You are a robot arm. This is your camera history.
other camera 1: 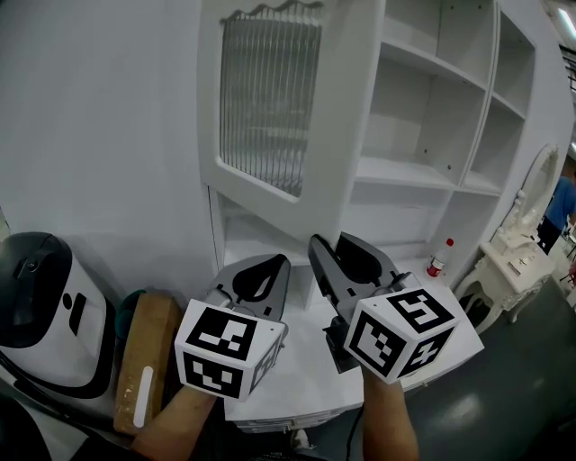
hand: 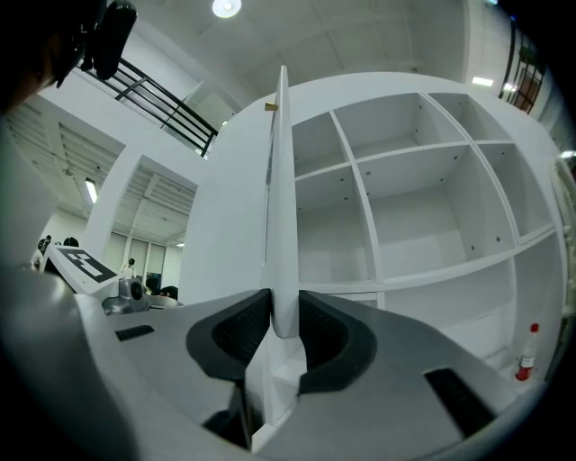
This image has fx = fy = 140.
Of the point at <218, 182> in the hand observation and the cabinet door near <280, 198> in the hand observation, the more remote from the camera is the point at <218, 182> in the hand observation.
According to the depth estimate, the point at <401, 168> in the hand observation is three hundred twenty-six millimetres from the camera.
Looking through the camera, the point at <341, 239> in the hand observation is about five hundred thirteen millimetres away.
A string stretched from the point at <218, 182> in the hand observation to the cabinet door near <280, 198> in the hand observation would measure one thousand three hundred thirty-three millimetres.
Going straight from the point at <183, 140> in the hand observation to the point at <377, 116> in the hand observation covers two thousand four hundred sixty-one millimetres.
